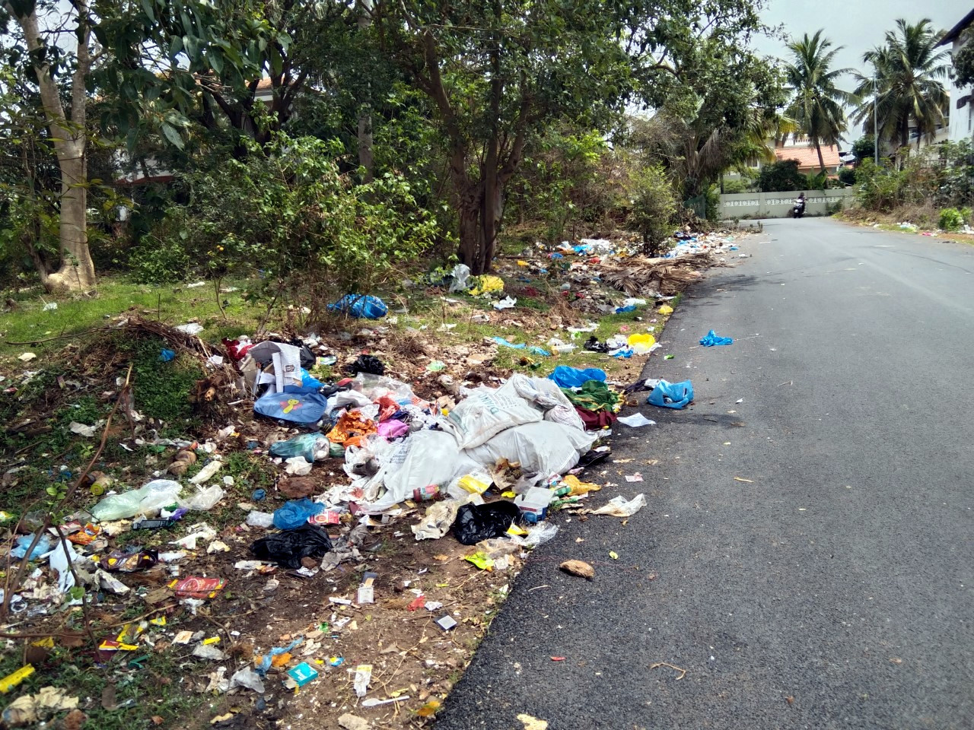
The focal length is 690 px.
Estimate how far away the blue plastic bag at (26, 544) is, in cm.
378.1
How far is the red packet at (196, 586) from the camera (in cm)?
354.5
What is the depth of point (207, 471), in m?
4.742
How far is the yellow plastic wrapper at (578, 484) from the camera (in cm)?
452.0
